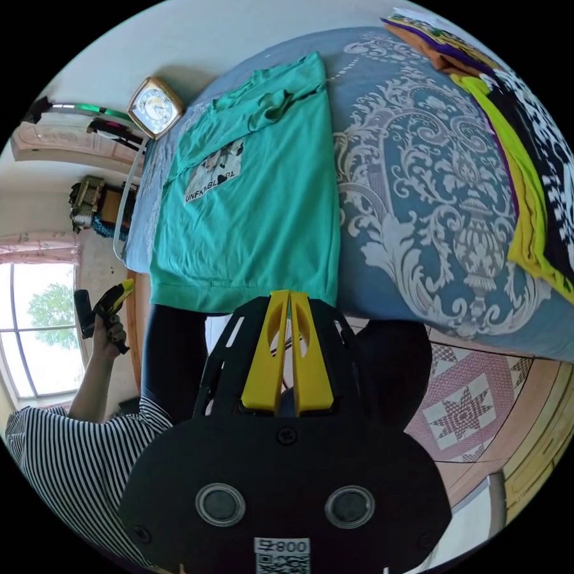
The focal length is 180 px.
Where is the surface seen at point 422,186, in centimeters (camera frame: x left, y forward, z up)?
(-20.7, 20.5, 15.8)

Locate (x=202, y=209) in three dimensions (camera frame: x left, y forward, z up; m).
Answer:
(0.249, 0.474, 0.232)

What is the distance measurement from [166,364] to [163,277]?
0.325m

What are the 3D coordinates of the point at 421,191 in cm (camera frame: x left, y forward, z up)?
(-20.4, 20.6, 15.0)

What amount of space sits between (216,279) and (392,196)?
0.403 m

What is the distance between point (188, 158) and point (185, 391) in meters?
0.831

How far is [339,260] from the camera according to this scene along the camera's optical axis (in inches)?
10.56

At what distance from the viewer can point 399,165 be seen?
223 millimetres

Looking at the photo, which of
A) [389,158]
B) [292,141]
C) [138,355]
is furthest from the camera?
[138,355]

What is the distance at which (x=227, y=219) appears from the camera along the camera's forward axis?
402 millimetres

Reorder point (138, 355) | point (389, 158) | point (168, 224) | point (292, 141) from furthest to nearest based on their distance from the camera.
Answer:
point (138, 355) → point (168, 224) → point (292, 141) → point (389, 158)

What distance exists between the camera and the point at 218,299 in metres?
0.411

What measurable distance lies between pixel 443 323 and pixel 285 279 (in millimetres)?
262

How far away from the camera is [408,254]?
214mm

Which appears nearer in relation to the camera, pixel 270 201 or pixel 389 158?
pixel 389 158

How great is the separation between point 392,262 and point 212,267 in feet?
1.264

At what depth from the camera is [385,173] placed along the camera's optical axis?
0.774 ft

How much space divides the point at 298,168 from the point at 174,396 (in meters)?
0.651

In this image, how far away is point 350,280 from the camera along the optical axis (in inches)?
10.20

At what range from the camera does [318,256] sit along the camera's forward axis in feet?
0.897

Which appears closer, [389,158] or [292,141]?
[389,158]

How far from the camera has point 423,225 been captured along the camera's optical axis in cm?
20.5

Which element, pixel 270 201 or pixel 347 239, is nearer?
pixel 347 239
